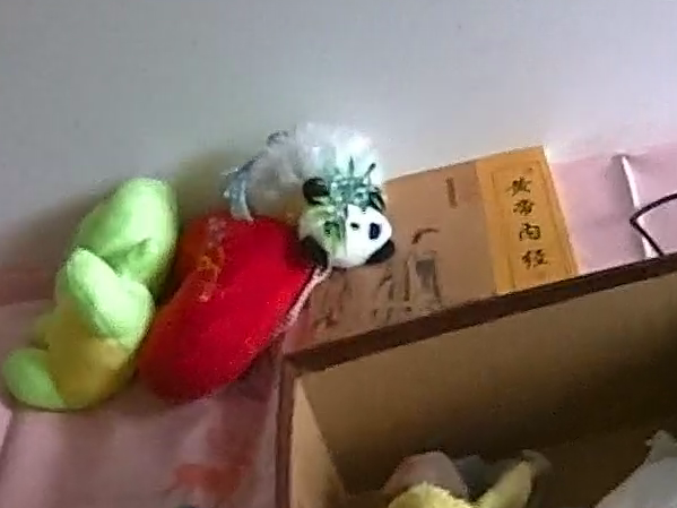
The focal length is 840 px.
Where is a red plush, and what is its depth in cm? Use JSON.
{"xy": [227, 306], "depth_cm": 53.7}
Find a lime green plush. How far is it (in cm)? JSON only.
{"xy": [97, 292], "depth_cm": 51.3}
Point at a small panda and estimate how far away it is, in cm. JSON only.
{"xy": [353, 230], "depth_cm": 57.6}
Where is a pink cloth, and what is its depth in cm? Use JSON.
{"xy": [88, 427], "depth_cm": 56.0}
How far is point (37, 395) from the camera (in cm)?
56.2
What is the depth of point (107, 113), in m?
0.614
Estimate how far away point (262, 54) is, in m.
0.588
